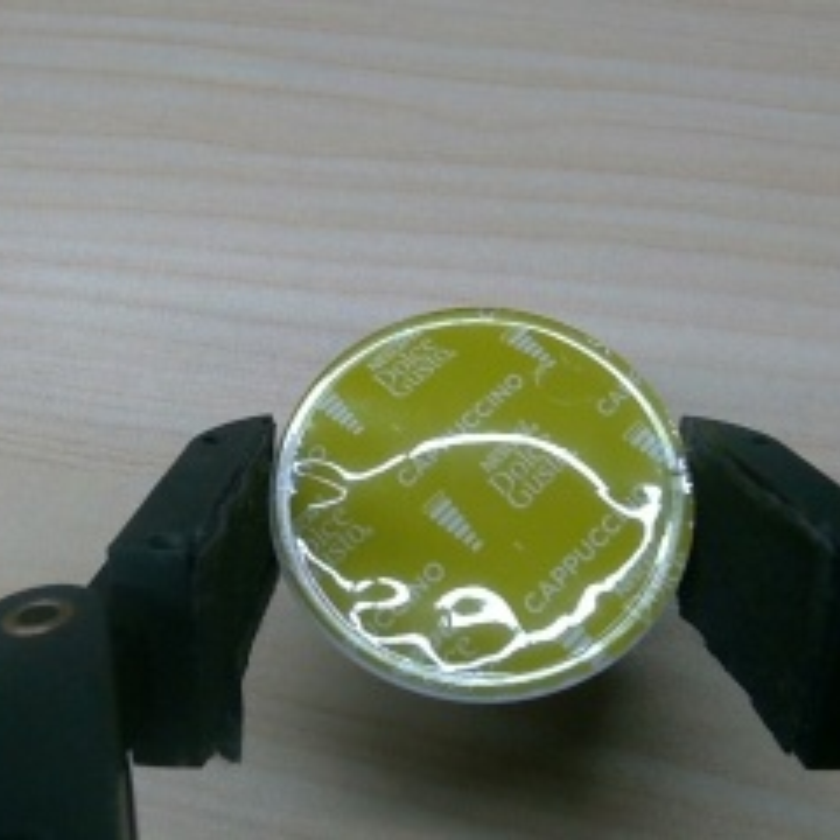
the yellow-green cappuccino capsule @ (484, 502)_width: 4.5cm
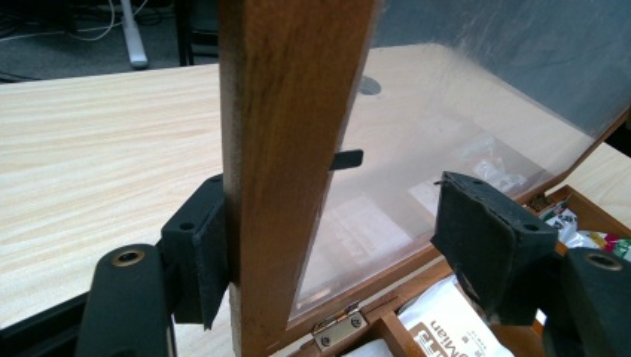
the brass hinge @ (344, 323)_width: 1.1cm
